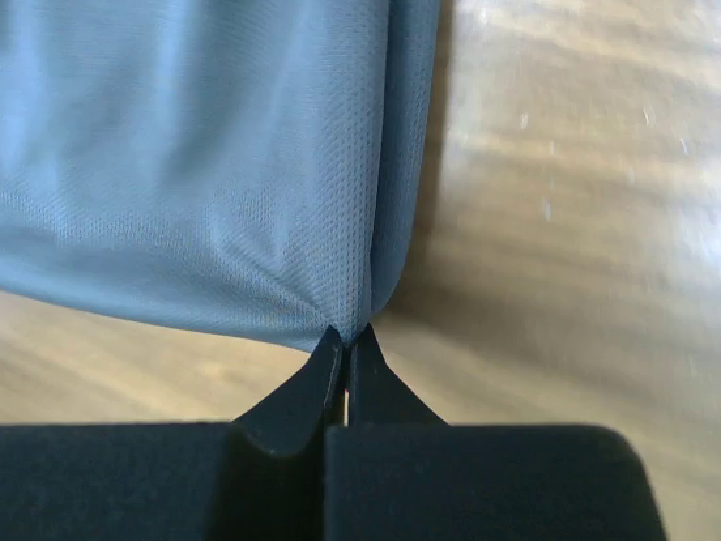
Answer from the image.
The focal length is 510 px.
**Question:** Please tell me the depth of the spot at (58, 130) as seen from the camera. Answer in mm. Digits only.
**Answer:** 168

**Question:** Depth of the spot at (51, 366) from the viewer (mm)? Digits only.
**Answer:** 267

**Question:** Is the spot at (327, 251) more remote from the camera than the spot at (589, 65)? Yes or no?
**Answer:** yes

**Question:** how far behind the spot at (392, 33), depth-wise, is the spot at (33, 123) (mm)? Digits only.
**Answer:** 56

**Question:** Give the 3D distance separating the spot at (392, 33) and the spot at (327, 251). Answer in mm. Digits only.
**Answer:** 56

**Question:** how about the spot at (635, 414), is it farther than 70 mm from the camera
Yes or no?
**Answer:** yes

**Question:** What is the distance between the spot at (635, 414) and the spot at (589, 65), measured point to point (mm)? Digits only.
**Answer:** 94

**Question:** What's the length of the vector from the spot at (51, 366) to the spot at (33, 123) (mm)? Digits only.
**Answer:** 147

